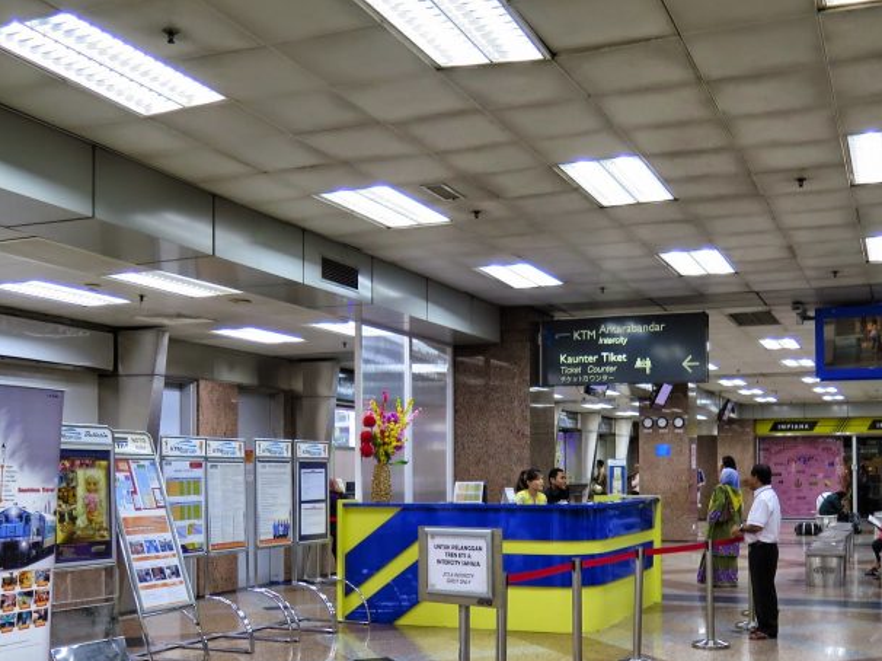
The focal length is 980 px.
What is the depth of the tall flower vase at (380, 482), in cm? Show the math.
Edges: (382, 462), (380, 502)
Real size ≈ 37.9 cm
Size in pixels = √((382 − 380)² + (502 − 462)²) = 40 px
Distance from the camera = focal length × real size ÷ size in pixels = 980 × 37.9 ÷ 40 = 928.5 cm
